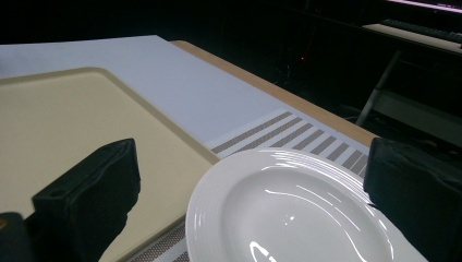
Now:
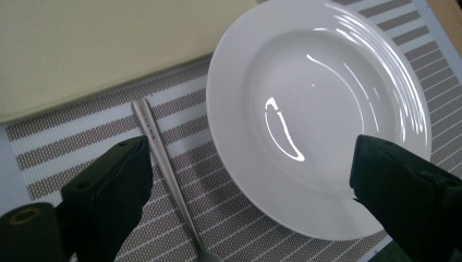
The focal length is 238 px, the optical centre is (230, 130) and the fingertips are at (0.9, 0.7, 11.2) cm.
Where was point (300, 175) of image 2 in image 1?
out of view
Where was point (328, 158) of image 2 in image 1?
out of view
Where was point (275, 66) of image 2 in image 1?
[244, 208]
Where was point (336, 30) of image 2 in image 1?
[277, 164]
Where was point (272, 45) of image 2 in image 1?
[234, 191]
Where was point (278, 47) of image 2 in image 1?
[240, 192]
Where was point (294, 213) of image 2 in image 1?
out of view
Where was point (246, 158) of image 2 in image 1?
out of view
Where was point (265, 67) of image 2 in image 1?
[236, 212]
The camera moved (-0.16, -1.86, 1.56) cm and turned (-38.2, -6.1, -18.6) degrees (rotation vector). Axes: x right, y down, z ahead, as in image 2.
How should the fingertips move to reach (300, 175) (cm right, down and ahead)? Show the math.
Match in image 1: out of view, so can't triangulate
Estimated depth ≈ 20.1 cm
Right of the camera = (x - centre x) · depth / focal length = (300 - 230) · 20.1 / 238 = 5.9 cm
Down from the camera = (y - centre y) · depth / focal length = (175 - 130) · 20.1 / 238 = 3.8 cm
Offset = (right, down, depth) - fingertips = (5.9, 3.8, 20.1) - (0.9, 0.7, 11.2) = (5.0, 3.1, 8.9) cm
Between the fingers? no
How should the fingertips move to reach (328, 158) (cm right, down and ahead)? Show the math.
Match in image 1: out of view, so can't triangulate
Estimated depth ≈ 21.4 cm
Right of the camera = (x - centre x) · depth / focal length = (328 - 230) · 21.4 / 238 = 8.8 cm
Down from the camera = (y - centre y) · depth / focal length = (158 - 130) · 21.4 / 238 = 2.5 cm
Offset = (right, down, depth) - fingertips = (8.8, 2.5, 21.4) - (0.9, 0.7, 11.2) = (7.9, 1.8, 10.2) cm
Between the fingers? no
